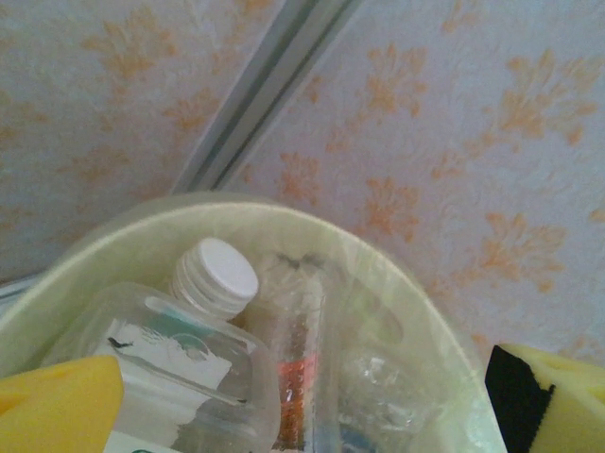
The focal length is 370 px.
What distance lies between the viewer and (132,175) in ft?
1.160

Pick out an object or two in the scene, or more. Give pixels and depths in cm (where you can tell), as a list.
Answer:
- orange-red label (298, 367)
- metal frame post (265, 90): 31.1 cm
- white cap (218, 275)
- bin (104, 255): 14.4 cm
- wallpapered wall (454, 124): 24.6 cm

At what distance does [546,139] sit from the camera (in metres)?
0.215

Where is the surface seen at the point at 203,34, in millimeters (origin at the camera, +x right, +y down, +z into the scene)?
(-63, -130, 248)

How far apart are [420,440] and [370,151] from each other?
0.207 meters

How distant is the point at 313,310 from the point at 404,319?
6.5 cm

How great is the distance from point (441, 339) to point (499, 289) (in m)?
0.059

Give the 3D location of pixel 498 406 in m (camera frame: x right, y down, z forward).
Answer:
(0.048, 0.043, 0.088)

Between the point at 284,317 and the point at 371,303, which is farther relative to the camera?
the point at 284,317

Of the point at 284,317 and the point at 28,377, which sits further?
the point at 284,317

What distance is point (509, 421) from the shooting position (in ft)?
0.273

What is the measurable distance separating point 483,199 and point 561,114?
0.065 metres

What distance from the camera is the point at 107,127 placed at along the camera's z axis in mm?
279

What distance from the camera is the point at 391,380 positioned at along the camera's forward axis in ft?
0.853

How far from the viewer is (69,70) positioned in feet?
0.715

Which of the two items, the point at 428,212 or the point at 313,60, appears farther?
the point at 313,60

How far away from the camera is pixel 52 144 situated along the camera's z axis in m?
0.262

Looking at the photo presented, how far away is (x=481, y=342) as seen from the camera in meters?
0.273
